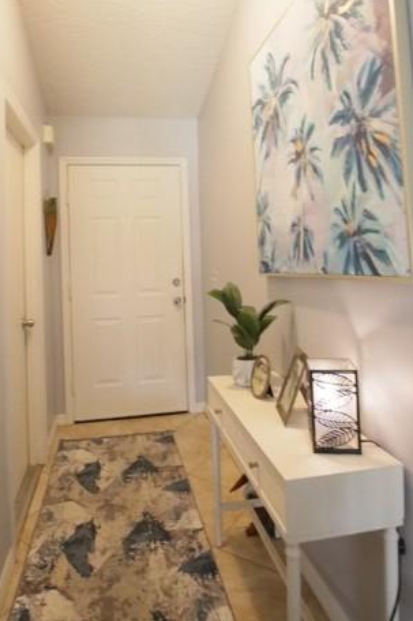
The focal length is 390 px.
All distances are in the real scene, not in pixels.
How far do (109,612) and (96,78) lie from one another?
9.22 feet

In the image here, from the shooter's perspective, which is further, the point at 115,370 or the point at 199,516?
the point at 115,370

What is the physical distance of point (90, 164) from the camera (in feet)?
9.47

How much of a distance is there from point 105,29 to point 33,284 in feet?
5.36

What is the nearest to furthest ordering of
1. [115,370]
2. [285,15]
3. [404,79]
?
1. [404,79]
2. [285,15]
3. [115,370]

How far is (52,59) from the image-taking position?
2.22 meters

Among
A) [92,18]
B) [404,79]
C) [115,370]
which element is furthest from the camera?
[115,370]

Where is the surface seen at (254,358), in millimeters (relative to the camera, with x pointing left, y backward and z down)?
(-189, -1723, 174)

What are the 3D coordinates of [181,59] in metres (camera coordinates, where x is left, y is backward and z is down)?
(0.16, -2.34, -1.68)

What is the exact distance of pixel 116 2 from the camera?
185 cm

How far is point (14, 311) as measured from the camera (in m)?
2.09

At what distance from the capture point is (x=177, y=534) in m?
2.00

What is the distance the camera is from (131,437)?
2.97 metres

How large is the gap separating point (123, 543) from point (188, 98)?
2.76 m

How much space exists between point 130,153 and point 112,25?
1.03m

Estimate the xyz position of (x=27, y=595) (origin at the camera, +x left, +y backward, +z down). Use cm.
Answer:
(69, -167, 104)

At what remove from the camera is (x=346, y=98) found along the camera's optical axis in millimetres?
1098

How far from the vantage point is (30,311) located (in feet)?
7.94

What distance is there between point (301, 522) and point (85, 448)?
2036 mm

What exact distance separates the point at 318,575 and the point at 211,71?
276cm

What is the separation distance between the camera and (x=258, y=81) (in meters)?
1.64

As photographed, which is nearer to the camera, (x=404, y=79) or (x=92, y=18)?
(x=404, y=79)
